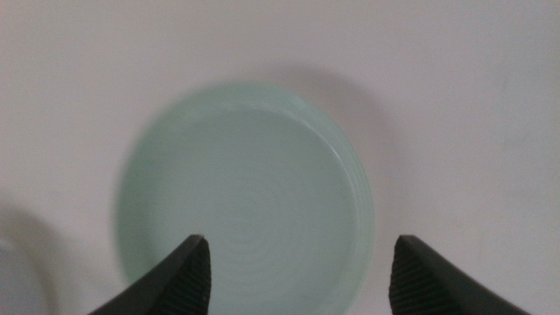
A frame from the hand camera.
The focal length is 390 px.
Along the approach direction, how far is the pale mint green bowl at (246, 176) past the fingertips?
15.6 centimetres
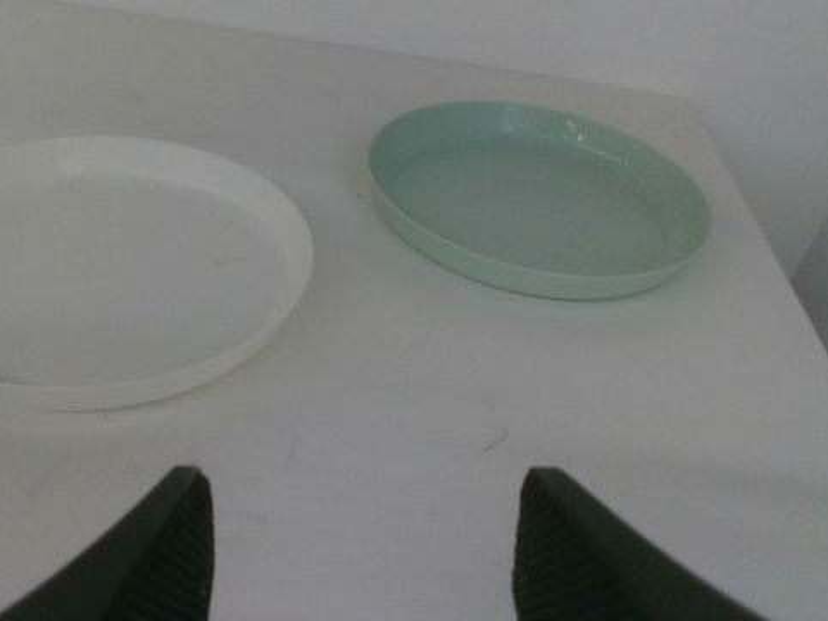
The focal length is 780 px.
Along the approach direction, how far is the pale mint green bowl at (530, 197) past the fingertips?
34.4 centimetres
